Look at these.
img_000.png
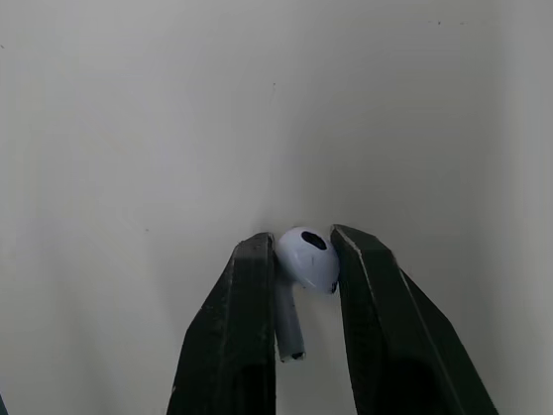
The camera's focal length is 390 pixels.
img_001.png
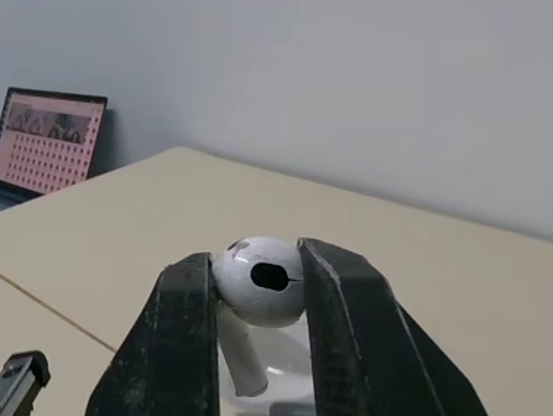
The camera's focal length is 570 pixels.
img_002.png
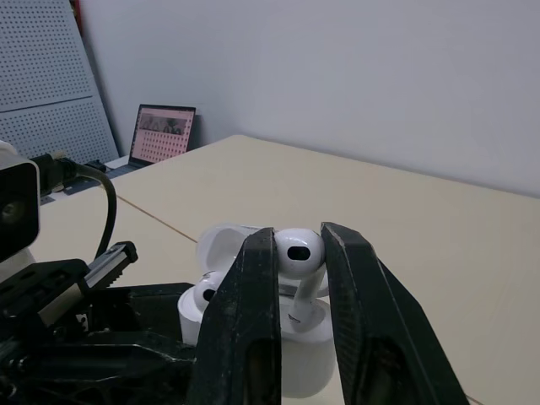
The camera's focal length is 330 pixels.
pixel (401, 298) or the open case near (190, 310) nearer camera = pixel (401, 298)
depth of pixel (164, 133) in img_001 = 0.883m
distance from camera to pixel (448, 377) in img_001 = 0.069m
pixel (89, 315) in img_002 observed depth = 0.129m
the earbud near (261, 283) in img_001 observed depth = 0.095m
